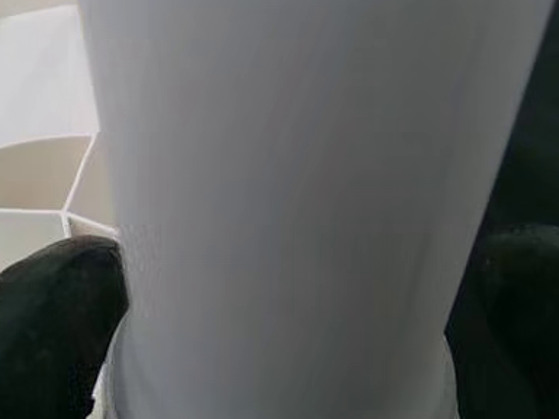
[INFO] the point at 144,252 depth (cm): 6.4
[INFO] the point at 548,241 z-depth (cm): 8.7
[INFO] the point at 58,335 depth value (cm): 6.8
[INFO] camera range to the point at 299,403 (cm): 6.4
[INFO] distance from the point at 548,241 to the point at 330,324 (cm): 4.5
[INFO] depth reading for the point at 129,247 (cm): 6.7
